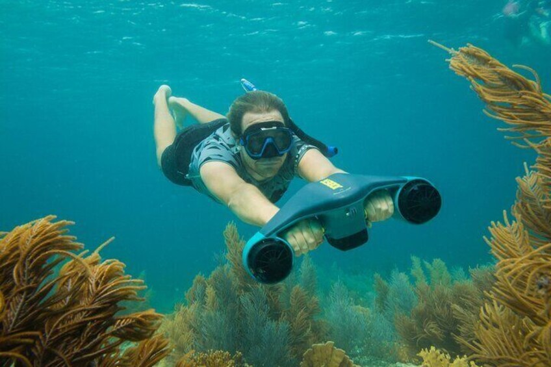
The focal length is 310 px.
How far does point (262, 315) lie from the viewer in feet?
17.4

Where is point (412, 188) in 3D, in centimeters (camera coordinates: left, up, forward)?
(-104, -4, 234)

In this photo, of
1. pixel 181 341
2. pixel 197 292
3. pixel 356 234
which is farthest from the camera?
pixel 197 292

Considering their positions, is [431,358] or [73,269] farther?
[431,358]

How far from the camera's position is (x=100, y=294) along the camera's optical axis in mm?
1910

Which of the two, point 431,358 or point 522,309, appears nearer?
point 522,309

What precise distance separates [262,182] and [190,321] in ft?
10.7

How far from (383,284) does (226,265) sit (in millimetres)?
4662

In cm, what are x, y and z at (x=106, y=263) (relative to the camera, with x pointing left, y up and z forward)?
(117, -55, 215)

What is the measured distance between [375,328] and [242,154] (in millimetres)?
4432

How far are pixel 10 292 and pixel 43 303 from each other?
189 millimetres

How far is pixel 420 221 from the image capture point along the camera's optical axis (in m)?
2.35

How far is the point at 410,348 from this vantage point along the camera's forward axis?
6031 mm

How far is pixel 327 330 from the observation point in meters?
6.24

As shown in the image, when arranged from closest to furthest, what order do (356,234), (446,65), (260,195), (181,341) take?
1. (356,234)
2. (260,195)
3. (181,341)
4. (446,65)

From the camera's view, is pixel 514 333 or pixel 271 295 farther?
pixel 271 295

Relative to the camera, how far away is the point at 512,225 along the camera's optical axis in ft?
8.79

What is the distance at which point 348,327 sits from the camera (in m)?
6.20

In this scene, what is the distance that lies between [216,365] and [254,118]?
279 cm

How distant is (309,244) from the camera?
2273mm

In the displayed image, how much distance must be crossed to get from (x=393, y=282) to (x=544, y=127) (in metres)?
6.17

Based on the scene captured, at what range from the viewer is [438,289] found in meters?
6.43

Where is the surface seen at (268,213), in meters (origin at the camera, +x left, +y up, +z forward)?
(0.06, -0.25, 2.60)
